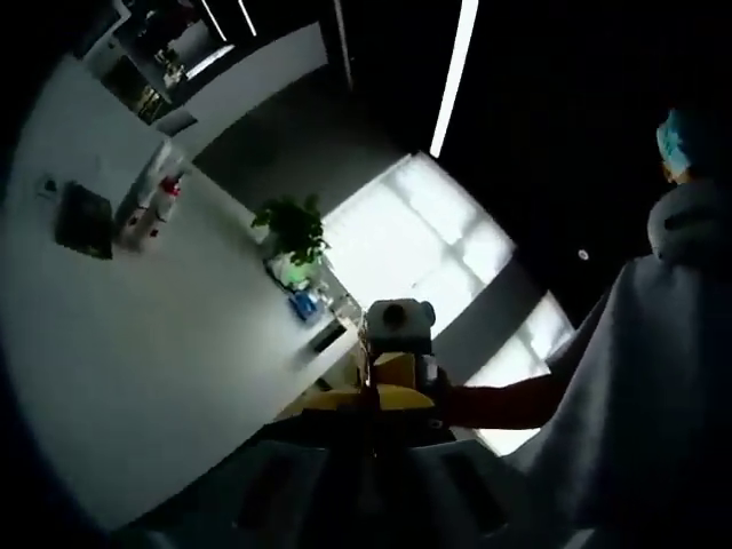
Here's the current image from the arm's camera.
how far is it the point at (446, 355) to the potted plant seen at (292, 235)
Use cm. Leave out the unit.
204.3
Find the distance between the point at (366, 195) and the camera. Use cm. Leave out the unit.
275.9
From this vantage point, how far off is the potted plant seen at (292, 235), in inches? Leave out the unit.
43.0
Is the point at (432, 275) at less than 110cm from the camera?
No
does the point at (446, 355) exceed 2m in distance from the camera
Yes
